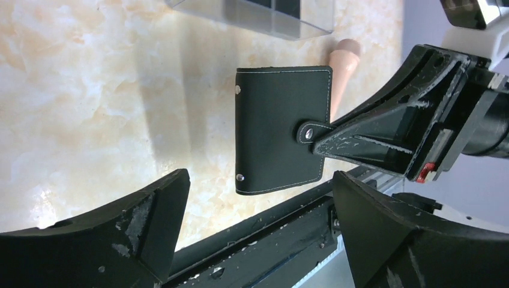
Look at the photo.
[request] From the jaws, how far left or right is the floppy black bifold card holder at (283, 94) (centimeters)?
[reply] Should be 1.9 centimeters to the right.
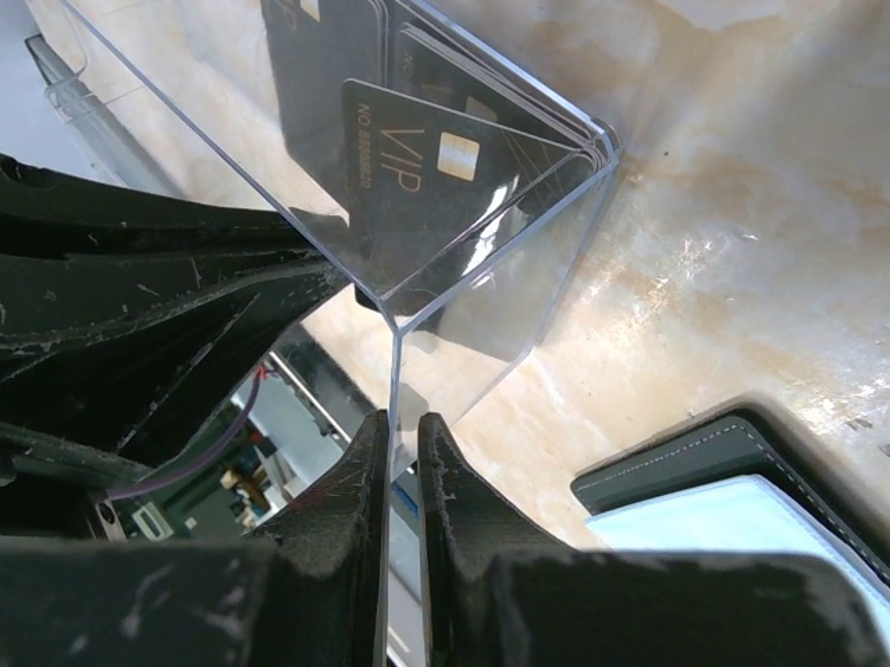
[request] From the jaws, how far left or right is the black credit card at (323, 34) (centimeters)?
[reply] Should be 2.5 centimeters to the left.
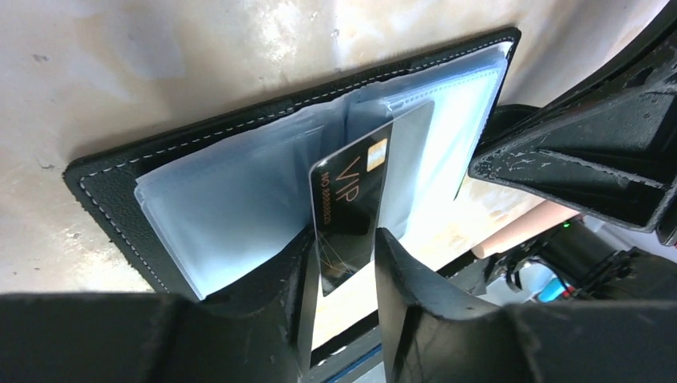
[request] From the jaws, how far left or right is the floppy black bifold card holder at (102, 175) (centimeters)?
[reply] Should be 6.0 centimeters to the left.
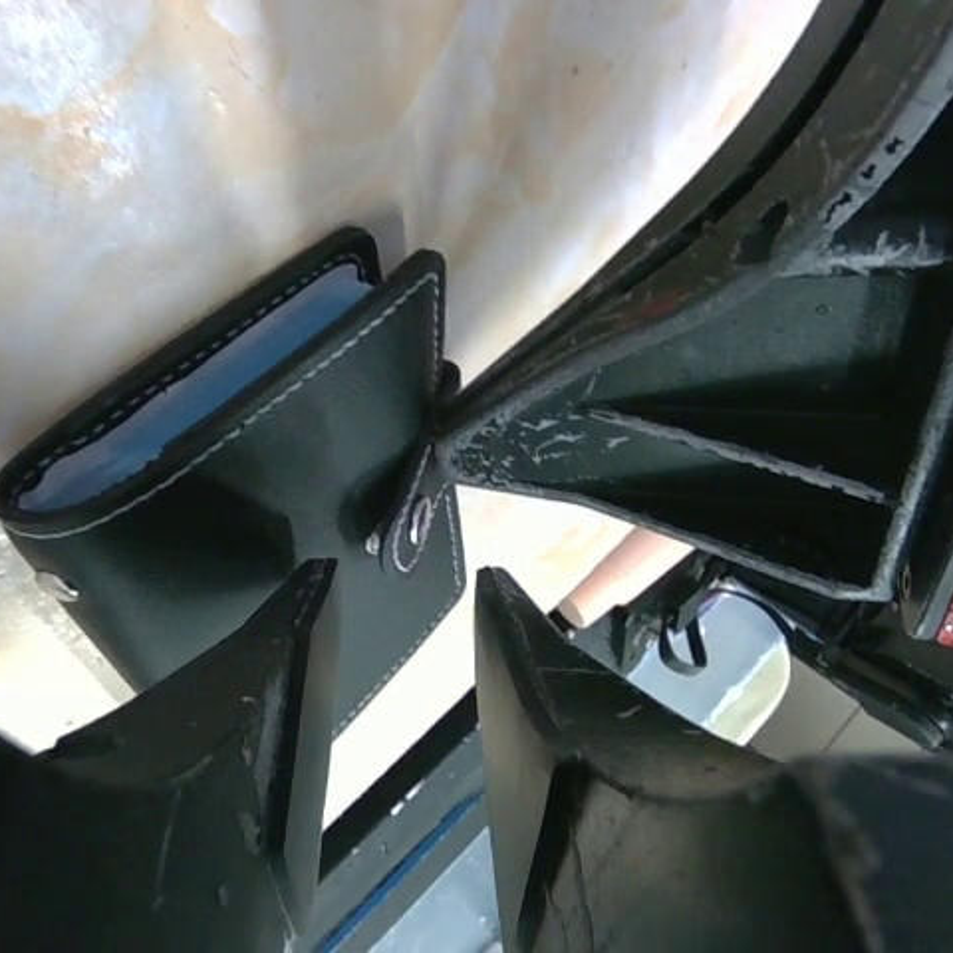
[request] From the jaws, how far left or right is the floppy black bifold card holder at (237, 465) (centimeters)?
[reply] Should be 2.5 centimeters to the left.
